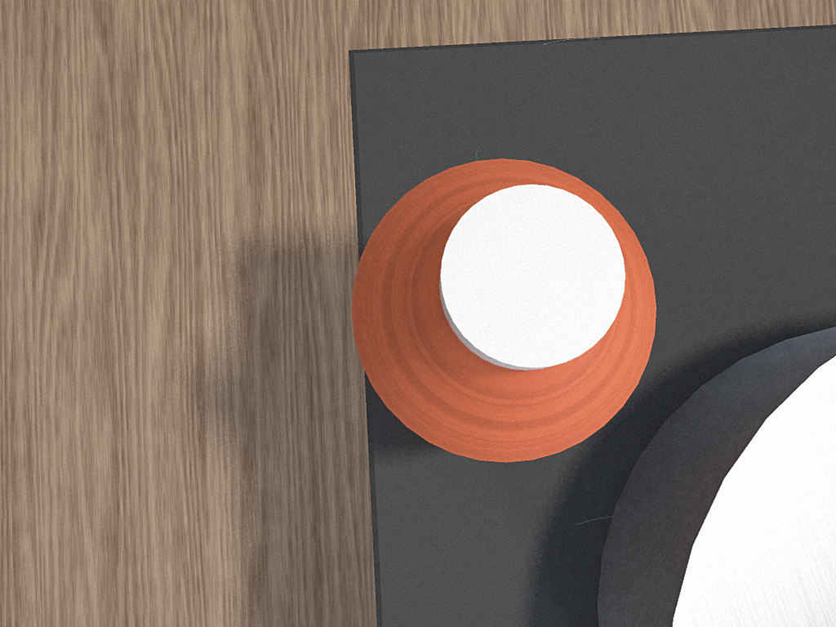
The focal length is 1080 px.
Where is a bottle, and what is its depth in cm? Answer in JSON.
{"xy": [506, 308], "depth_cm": 17.5}
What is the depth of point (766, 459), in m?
0.36
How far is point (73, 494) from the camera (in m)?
1.12
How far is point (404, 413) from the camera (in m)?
0.23
